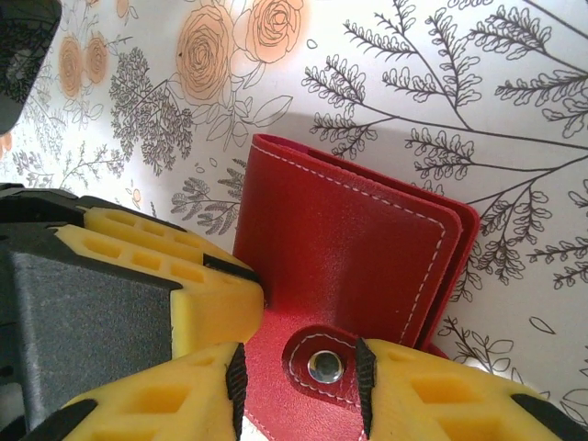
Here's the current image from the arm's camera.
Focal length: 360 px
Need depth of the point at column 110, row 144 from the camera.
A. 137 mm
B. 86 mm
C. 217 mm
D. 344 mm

C

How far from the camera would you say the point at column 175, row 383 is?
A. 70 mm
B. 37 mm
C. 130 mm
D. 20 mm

A

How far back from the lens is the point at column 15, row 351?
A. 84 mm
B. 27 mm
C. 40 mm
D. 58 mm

A

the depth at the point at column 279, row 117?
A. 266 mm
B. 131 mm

B

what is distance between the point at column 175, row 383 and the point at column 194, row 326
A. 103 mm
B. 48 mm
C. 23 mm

C

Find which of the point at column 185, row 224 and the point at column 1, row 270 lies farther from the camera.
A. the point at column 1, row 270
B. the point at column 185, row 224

B

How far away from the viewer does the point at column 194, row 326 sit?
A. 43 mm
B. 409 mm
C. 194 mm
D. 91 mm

D

